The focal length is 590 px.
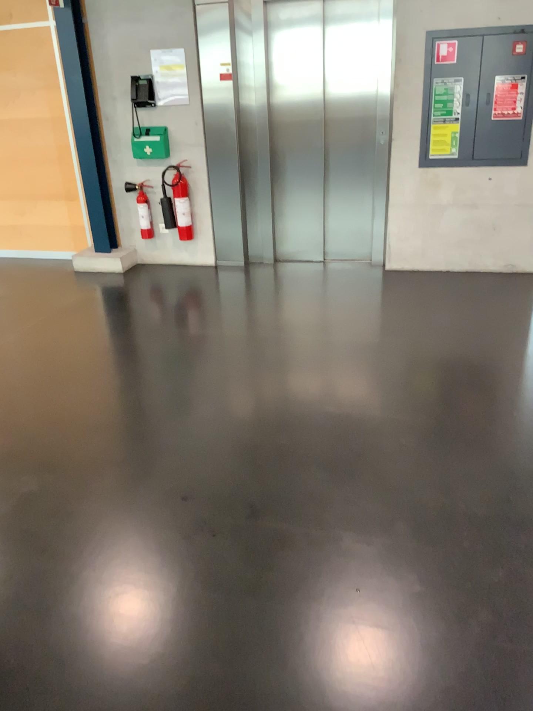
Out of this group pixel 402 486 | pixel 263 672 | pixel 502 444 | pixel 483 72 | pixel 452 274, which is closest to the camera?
pixel 263 672

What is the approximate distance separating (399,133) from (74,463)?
3.54 metres

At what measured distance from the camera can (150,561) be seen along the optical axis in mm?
2094

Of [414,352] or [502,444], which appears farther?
[414,352]

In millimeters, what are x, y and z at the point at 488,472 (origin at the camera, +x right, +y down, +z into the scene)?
(931, 519, 2467)

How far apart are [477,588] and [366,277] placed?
3342 mm

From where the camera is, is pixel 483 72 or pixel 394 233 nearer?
pixel 483 72

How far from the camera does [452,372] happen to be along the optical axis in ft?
10.8

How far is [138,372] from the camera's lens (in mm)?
3496

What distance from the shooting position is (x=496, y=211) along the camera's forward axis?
4.70m

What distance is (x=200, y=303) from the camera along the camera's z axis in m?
4.53

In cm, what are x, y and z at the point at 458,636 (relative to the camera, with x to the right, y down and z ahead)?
(57, 86, 176)

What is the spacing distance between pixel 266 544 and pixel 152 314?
2.57m

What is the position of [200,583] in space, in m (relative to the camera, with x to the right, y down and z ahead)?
(-0.22, 0.79, 1.99)

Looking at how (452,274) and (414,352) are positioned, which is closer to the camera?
(414,352)

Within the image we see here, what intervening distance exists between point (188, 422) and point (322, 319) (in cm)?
150

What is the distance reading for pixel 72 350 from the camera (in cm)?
385

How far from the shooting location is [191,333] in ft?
13.1

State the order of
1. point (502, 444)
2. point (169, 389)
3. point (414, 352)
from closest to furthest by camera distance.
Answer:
point (502, 444)
point (169, 389)
point (414, 352)

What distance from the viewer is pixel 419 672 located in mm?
1661

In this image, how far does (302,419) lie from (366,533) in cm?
85

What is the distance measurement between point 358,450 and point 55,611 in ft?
4.54

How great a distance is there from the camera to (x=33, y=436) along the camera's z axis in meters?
2.89
